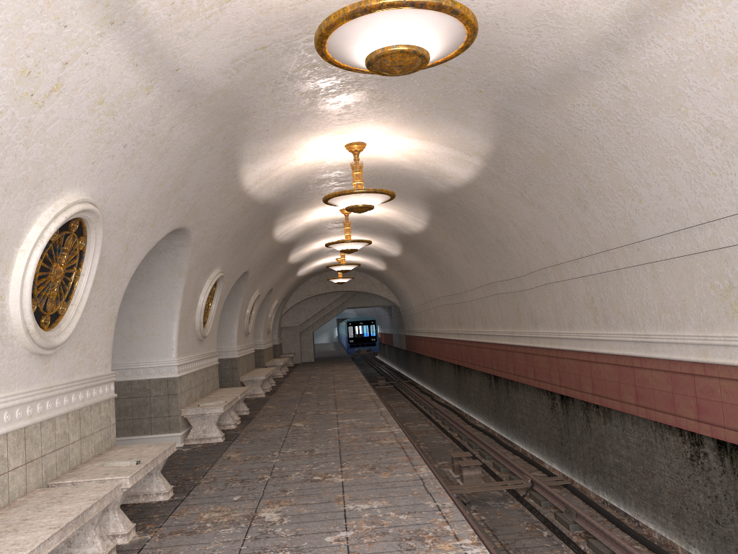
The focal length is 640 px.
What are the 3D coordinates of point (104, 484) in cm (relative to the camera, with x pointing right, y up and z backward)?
(-192, -150, -462)

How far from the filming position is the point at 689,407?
6137mm

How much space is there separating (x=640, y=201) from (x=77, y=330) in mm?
5287

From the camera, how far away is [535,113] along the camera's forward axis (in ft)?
21.0

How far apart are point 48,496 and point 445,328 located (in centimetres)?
1505

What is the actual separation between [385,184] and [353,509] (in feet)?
22.6

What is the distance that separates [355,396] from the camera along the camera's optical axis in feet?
45.5

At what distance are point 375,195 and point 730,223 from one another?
4.44 meters

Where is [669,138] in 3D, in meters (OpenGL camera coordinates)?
(2.44, 1.12, -5.18)

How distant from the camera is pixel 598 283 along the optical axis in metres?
7.80

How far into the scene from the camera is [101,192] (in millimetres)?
5121

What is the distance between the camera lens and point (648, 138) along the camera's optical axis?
542 centimetres

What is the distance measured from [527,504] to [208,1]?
7.50m

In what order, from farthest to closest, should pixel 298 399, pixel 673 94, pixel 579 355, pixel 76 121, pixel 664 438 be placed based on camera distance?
pixel 298 399, pixel 579 355, pixel 664 438, pixel 673 94, pixel 76 121

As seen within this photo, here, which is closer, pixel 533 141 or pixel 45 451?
pixel 45 451

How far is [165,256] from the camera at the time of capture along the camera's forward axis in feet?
28.2

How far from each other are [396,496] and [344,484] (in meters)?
0.75

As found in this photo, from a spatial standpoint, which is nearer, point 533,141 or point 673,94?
point 673,94

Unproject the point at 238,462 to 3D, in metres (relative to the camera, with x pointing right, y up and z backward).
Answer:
(-1.55, -2.21, -7.63)

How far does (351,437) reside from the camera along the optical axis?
8.79m

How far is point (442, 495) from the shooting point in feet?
18.2

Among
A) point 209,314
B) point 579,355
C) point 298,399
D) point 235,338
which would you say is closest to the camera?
point 579,355

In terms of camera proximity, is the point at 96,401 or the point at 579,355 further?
the point at 579,355
